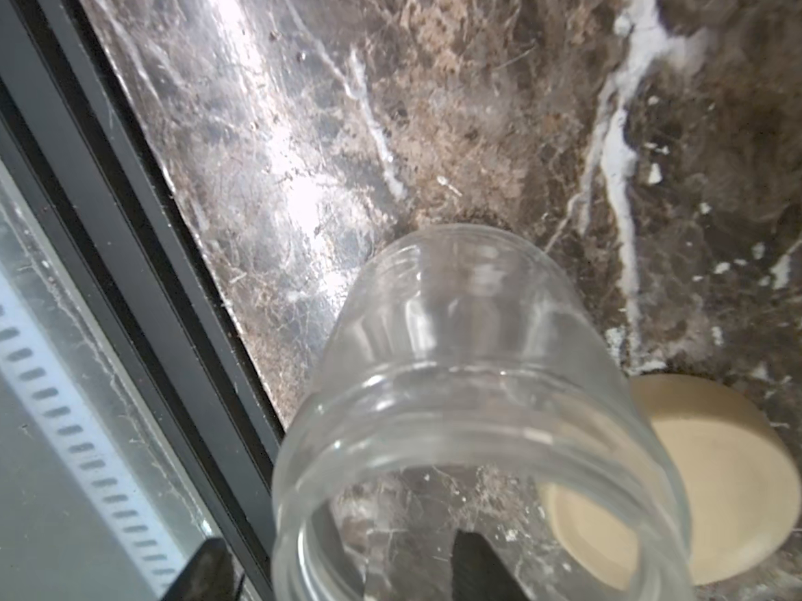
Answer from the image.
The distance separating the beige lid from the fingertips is 14.1 cm.
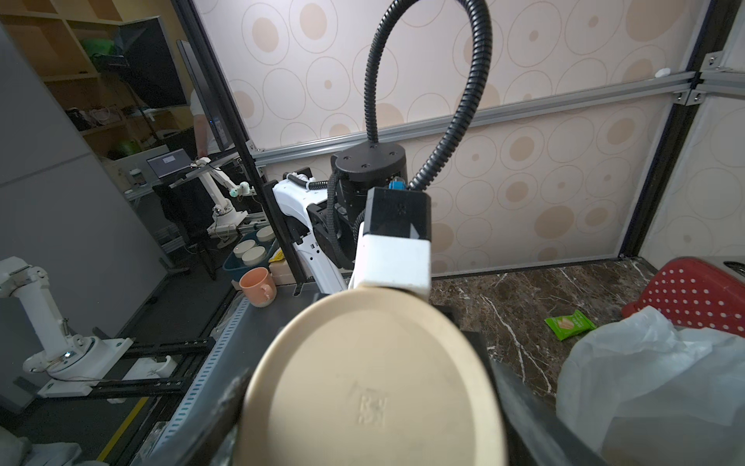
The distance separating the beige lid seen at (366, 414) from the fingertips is 2.7 cm.
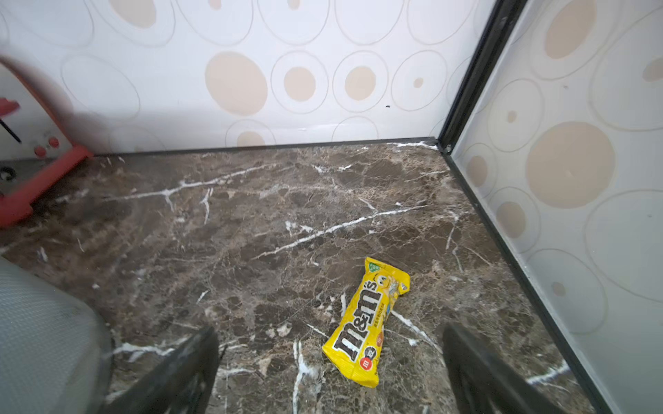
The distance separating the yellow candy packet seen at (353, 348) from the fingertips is 16.6 cm.
